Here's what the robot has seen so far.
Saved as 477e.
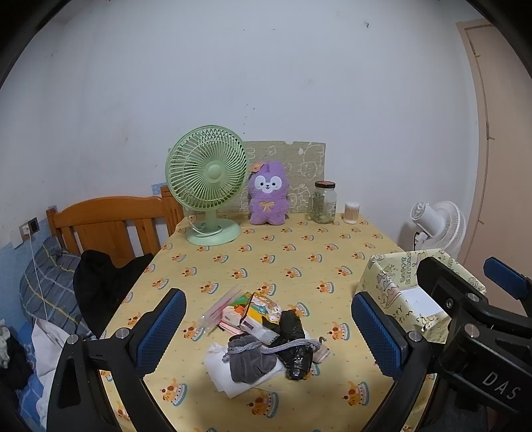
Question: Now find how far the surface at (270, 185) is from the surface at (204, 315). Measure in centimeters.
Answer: 49.6

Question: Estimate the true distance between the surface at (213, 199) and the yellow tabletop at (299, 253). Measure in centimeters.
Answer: 25.7

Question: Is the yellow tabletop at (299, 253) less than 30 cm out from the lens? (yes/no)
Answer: No

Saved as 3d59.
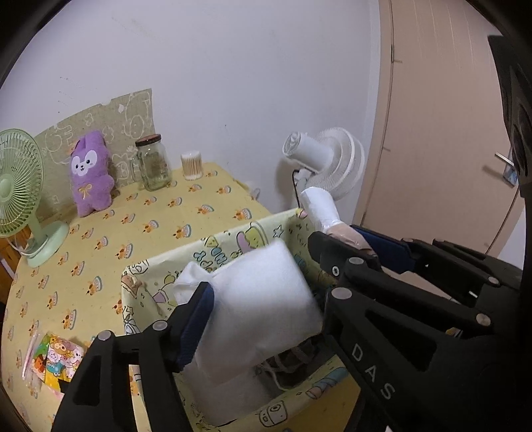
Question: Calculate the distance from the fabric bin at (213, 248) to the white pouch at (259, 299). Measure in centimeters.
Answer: 8.6

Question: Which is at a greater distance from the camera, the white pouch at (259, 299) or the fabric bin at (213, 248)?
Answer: fabric bin

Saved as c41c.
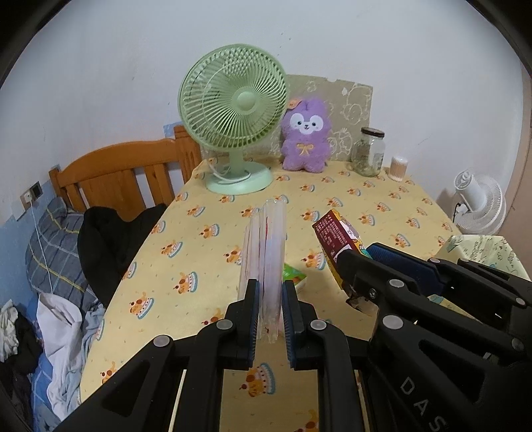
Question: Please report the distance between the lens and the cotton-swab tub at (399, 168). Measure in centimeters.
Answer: 51.7

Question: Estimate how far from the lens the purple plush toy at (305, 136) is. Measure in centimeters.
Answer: 50.2

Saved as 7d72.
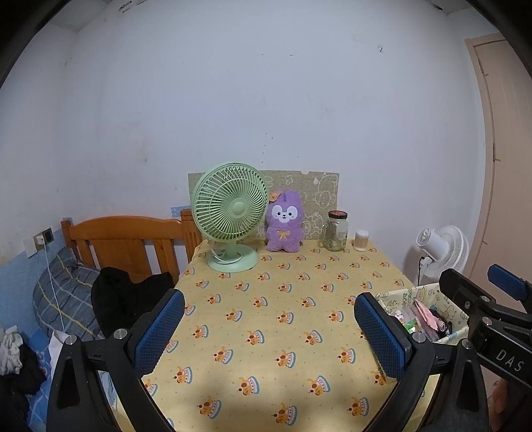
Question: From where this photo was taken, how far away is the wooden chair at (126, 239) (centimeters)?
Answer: 81.1

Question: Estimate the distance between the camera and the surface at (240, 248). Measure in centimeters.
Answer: 73.3

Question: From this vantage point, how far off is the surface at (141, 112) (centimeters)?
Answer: 63.9

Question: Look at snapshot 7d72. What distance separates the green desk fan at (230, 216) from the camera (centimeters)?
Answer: 51.2

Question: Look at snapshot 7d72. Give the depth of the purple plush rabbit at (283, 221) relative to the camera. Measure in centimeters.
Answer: 72.1

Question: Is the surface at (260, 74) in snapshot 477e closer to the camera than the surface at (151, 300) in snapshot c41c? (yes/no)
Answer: No

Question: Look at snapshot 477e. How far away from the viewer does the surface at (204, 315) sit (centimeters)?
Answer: 27.8

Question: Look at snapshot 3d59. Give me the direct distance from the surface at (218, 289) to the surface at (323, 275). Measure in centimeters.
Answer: 12.5

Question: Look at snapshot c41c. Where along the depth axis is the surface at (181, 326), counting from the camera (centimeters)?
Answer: 21.8

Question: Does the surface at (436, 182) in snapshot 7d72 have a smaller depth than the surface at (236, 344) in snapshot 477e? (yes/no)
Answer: No

